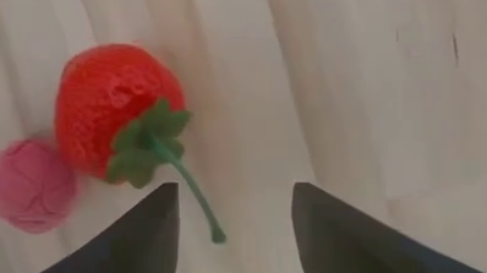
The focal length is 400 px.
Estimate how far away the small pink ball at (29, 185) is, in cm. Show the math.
Actual size ≈ 3.0 cm
Opposite edges: (2, 150), (59, 224)
Size in the image = √((59 - 2)² + (224 - 150)²) = 93 px
Depth = focal length · actual size / size in the image = 400 · 3.0 / 93 = 12.9 cm
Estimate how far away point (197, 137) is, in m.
0.137
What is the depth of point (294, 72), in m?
0.133
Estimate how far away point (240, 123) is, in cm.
13.6
